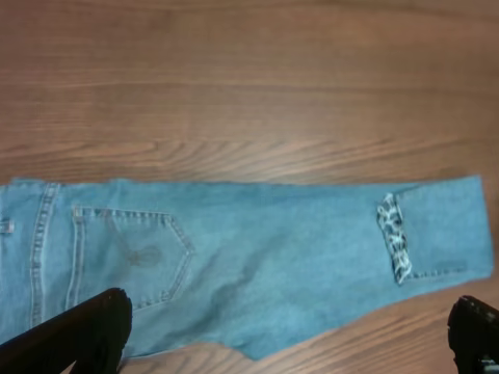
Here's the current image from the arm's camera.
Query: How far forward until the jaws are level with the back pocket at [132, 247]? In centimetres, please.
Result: 27.1 centimetres.
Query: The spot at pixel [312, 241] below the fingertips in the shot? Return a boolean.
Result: False.
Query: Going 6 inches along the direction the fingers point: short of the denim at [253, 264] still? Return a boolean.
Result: True
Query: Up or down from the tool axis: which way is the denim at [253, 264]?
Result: Down.
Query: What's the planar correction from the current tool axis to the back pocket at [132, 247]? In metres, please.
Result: Left 0.199 metres, down 0.179 metres.
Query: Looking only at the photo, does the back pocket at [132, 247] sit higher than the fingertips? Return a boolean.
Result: True.
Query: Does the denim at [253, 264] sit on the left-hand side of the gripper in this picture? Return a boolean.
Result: True
